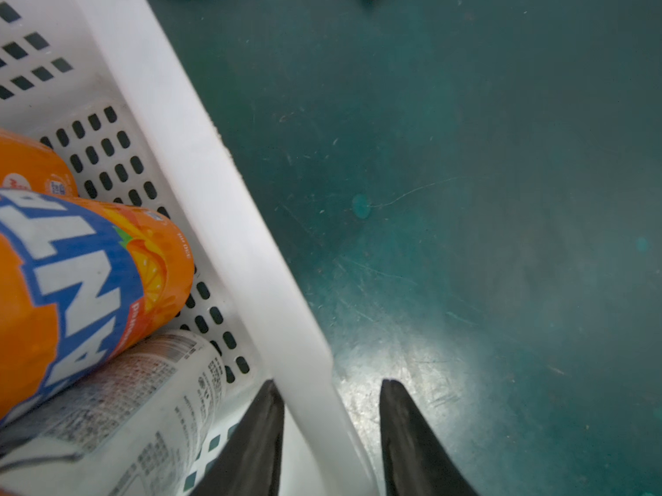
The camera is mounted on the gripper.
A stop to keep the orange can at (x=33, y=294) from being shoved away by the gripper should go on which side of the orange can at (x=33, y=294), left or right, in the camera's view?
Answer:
Left
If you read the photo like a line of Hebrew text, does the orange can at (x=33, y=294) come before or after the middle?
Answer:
After
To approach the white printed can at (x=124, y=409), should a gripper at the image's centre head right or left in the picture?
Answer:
Left
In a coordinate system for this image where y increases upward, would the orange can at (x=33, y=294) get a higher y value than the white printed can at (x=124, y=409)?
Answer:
Yes
